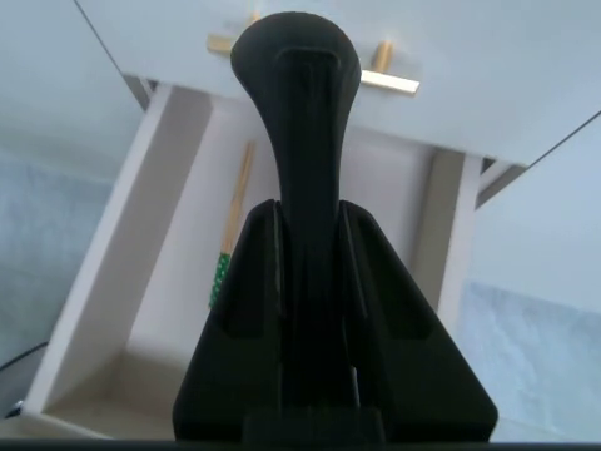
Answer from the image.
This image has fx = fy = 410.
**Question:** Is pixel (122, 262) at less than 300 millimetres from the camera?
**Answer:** Nope.

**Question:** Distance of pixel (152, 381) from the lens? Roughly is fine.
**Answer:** Approximately 486 millimetres.

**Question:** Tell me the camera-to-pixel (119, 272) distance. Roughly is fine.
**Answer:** Approximately 435 millimetres.

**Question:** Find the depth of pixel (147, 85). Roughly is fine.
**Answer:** Approximately 440 millimetres.

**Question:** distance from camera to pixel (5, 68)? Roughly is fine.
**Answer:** Approximately 464 millimetres.

